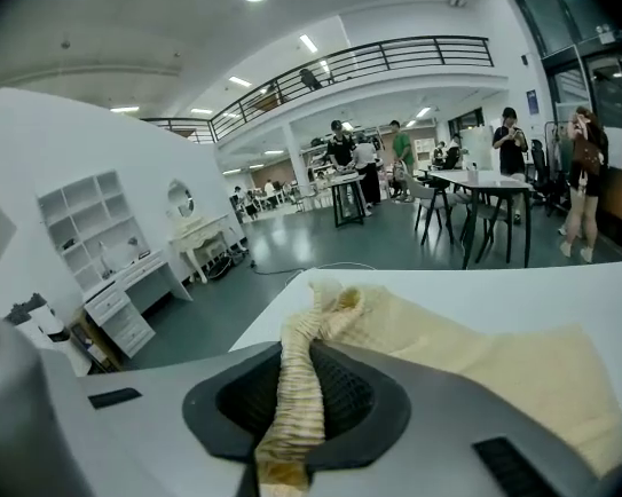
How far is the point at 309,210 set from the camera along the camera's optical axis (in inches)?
191.27

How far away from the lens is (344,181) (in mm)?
2615

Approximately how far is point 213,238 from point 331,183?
2157 mm

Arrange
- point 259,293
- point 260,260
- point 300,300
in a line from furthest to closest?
point 260,260 > point 259,293 > point 300,300

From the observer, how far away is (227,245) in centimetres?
299.4

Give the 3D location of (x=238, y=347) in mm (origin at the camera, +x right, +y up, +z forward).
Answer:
(-138, -191, 290)

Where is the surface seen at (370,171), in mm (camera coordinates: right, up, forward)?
(1223, 1583, 3328)

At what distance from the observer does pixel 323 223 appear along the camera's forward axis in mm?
3374

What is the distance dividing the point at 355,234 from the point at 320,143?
2930mm

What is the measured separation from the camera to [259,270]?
224.5 centimetres

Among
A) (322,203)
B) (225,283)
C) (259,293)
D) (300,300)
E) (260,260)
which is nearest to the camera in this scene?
(300,300)

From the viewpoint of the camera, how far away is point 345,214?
341.7 centimetres

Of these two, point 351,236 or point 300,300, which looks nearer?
point 300,300

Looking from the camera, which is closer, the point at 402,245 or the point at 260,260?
the point at 402,245

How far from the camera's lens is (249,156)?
505.5cm

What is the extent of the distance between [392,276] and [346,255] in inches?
66.38

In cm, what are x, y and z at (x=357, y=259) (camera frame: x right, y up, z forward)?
(53.1, -12.1, 192.9)

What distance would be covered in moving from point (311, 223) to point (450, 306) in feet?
11.127

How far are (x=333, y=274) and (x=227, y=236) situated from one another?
307.8 centimetres

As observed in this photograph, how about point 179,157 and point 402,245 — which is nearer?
point 402,245

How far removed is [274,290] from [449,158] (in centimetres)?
357.6

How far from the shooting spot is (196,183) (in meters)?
2.650

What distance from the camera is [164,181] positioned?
2.064 metres
